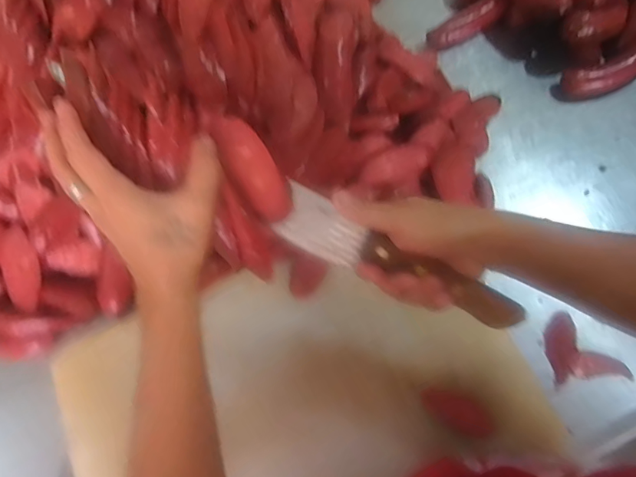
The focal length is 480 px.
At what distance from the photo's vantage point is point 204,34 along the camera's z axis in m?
0.47

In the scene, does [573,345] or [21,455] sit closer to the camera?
[573,345]

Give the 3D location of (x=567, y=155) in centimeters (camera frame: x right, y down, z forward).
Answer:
(32.3, -10.8, 61.6)

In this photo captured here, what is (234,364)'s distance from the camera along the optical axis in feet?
1.61

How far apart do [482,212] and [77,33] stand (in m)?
0.41

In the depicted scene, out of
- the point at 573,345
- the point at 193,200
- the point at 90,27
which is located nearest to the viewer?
the point at 193,200

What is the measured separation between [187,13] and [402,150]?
0.885 ft

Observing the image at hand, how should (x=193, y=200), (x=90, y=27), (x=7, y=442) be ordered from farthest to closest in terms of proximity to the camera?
(x=7, y=442), (x=90, y=27), (x=193, y=200)

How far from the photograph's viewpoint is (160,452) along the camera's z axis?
330 mm

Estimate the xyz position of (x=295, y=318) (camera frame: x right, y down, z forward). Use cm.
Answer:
(-2.4, 8.5, 50.5)

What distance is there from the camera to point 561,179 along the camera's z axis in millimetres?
605

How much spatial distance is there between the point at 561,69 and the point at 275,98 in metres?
0.45

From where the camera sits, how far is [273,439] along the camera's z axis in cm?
46.7

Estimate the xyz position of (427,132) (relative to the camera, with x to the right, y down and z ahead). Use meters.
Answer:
(0.129, -0.125, 0.560)

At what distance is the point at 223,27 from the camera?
47.0cm

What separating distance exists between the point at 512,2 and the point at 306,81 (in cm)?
37.5

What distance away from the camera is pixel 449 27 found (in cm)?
65.5

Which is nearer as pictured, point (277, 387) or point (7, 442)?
point (277, 387)

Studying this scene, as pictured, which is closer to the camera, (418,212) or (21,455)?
(418,212)

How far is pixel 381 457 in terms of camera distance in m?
0.46

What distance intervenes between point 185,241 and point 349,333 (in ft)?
0.74

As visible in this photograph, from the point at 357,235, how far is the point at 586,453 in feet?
1.14

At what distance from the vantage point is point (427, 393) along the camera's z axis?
1.546ft
